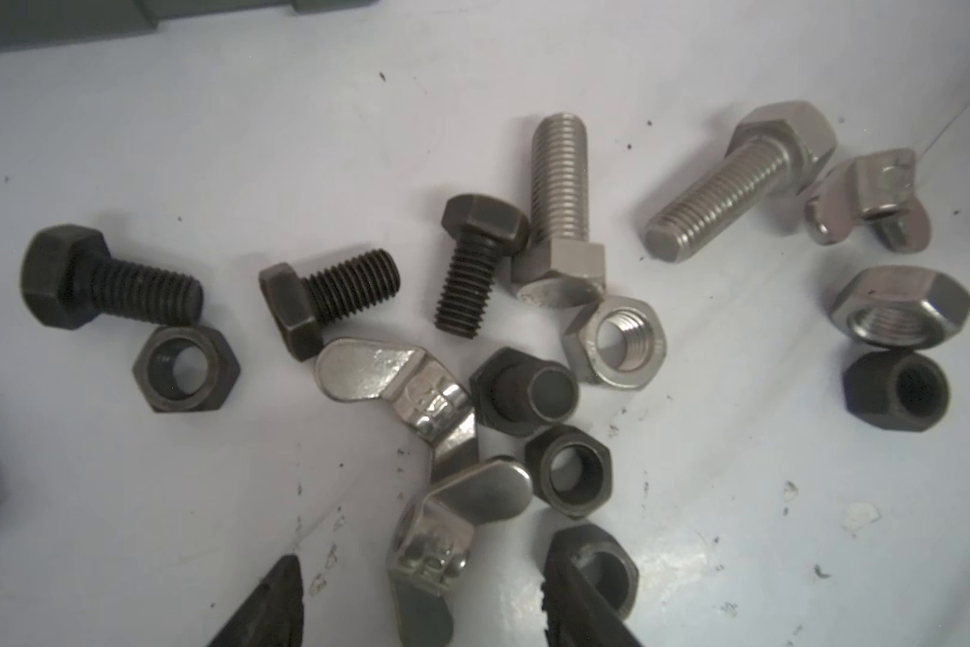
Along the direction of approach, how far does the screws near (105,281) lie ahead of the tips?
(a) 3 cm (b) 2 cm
a
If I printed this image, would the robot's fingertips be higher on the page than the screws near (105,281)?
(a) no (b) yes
a
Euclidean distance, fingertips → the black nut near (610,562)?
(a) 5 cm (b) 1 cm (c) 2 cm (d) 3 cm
a
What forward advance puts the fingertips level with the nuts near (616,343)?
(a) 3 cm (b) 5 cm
b
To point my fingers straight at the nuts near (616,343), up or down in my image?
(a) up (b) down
a
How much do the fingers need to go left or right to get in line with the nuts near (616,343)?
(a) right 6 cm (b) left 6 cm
a
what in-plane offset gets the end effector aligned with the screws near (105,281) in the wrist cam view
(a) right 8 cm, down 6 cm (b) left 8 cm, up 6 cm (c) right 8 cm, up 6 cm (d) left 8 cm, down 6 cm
b
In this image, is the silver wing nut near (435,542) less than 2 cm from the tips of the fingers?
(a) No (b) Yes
b
